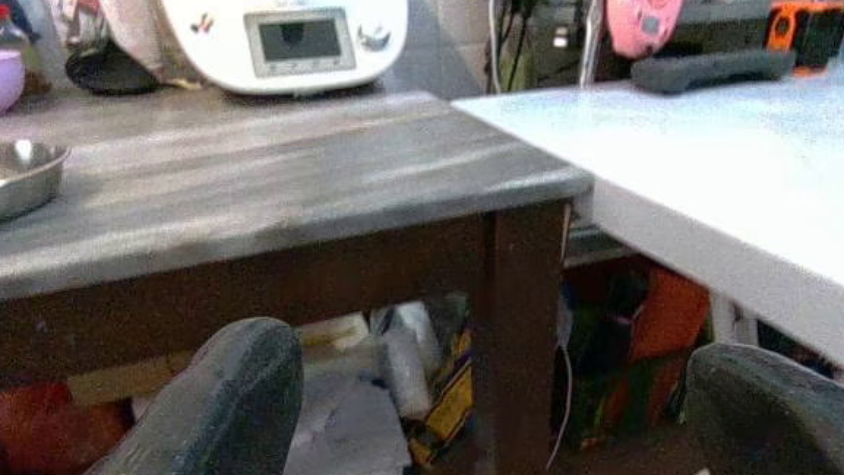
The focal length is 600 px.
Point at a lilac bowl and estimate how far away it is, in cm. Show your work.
Position in the image: (3, 65)
Edge pixels: (5, 50), (5, 111)
Apparent size = 111 - 50 = 61 px
True size ≈ 7.2 cm
Depth = focal length × true size / apparent size = 600 × 7.2 / 61 = 70.8 cm
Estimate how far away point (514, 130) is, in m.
0.579
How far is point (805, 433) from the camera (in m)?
0.071
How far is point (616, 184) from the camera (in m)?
0.436
